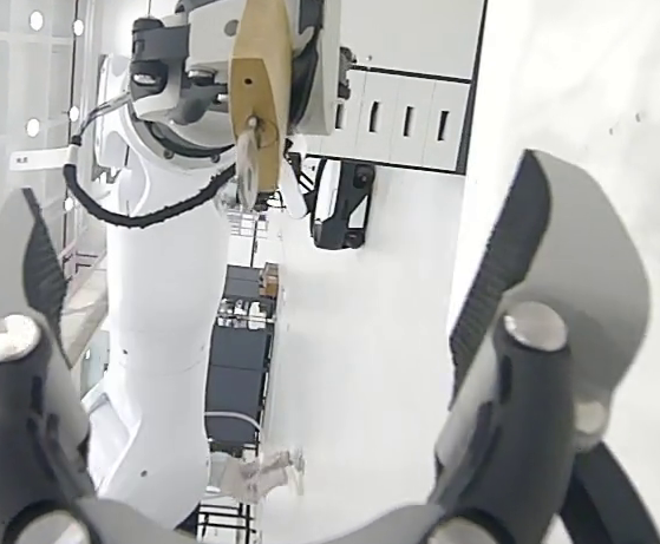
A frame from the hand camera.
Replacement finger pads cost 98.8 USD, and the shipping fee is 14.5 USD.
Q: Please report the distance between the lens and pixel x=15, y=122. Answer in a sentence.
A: I'd say 5.067 m.
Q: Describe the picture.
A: A wrist camera view shows two grey and black gripper fingers in front of a white robot arm with a tan wooden-looking piece near its end, in a bright white room with cabinets and dark boxes.
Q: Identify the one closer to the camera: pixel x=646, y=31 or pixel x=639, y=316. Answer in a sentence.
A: Pixel x=639, y=316 is closer to the camera.
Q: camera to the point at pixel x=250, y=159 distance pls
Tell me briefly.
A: Estimated at 0.135 m.
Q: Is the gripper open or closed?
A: Open
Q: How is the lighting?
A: Bright, with washed-out white areas
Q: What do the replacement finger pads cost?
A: The replacement finger pads cost 98.8 USD.
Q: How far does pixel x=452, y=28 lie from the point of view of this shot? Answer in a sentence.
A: Pixel x=452, y=28 sits about 2.013 m away.
